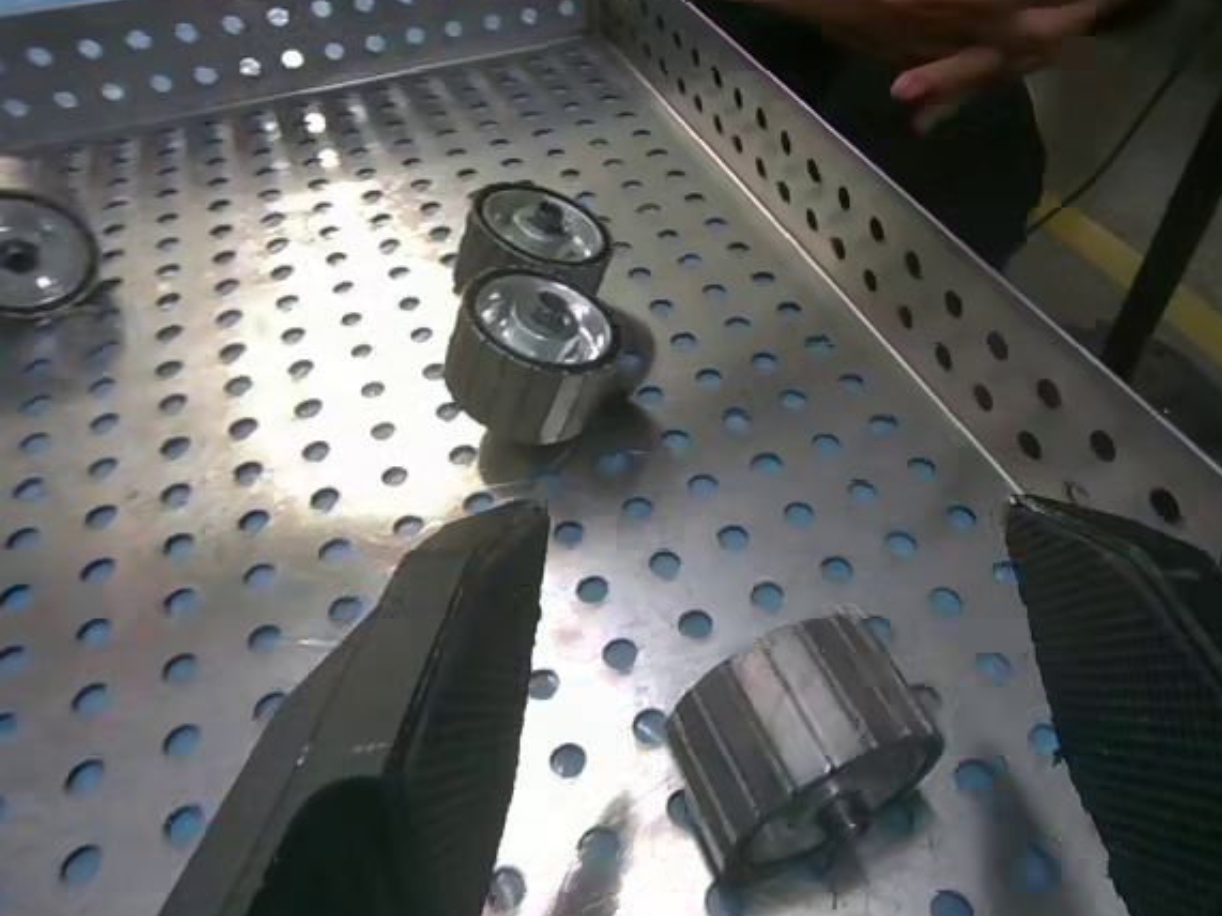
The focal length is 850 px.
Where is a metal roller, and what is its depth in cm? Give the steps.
Location: (805, 730)
Edge pixels: (693, 810), (901, 679)
Apparent size = sqrt((901 - 693)**2 + (810 - 679)**2) = 246 px
True size ~ 3.8 cm
Distance = focal length * true size / apparent size = 850 * 3.8 / 246 = 13.1 cm
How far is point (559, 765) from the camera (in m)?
0.146
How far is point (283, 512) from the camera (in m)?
0.187
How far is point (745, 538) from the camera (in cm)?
17.8
